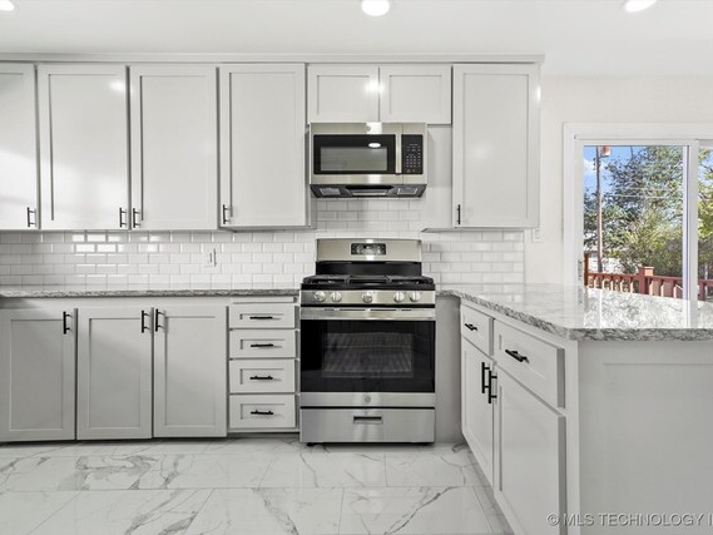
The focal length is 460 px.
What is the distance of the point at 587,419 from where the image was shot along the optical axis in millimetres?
1057

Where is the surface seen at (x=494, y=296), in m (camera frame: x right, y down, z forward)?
(0.59, 0.12, 1.93)

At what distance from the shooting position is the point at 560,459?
1.13 m

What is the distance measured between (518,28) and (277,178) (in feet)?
5.40

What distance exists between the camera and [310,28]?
2570mm

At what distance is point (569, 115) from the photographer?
10.7 feet

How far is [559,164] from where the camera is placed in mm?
3263

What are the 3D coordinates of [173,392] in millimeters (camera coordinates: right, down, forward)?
(-1032, 709, 2640)

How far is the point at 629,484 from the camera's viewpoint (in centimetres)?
105

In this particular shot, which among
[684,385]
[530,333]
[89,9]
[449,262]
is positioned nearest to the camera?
[684,385]

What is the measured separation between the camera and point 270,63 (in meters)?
2.89

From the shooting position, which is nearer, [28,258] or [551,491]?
[551,491]

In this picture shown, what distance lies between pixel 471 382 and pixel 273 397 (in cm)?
114

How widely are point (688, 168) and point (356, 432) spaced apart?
3.03 meters

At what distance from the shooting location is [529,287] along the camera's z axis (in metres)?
2.41

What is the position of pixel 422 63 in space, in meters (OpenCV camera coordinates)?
(0.42, -1.28, 2.87)

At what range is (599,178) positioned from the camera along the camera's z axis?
10.9 feet

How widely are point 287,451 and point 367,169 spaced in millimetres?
1683

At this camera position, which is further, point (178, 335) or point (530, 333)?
point (178, 335)

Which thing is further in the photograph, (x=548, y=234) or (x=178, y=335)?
(x=548, y=234)

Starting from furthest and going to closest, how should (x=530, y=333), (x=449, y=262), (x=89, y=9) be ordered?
(x=449, y=262), (x=89, y=9), (x=530, y=333)

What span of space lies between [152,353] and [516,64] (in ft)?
9.18

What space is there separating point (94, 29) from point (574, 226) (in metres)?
3.27
